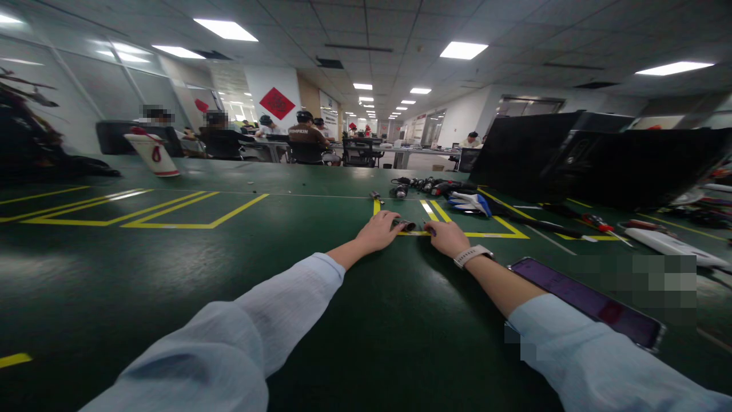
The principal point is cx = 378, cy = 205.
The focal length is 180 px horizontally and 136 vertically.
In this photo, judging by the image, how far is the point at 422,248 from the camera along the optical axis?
1.232 feet

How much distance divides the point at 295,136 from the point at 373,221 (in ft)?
8.85

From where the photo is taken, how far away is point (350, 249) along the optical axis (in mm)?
307

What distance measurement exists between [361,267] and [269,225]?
1.21 m

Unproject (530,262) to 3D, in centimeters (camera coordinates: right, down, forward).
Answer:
(30.3, 15.1, 35.5)

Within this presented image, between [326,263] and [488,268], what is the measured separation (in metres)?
0.25

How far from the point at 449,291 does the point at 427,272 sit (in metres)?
0.05

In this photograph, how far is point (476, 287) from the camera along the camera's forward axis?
0.929 feet

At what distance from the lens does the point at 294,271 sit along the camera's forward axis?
23.7 centimetres

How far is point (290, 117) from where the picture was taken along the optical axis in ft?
17.93

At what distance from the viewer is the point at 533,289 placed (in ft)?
0.80

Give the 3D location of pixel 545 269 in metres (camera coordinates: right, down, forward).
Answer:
(0.313, 0.161, 0.334)

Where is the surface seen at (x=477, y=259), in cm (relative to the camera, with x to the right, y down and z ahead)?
(16.4, 12.1, 29.7)

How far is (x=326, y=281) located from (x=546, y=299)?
0.906ft

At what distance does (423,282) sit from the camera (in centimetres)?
29.2

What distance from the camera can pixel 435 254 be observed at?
357mm

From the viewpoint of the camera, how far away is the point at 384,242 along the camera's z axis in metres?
0.34

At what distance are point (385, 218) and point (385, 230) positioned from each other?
4.5cm
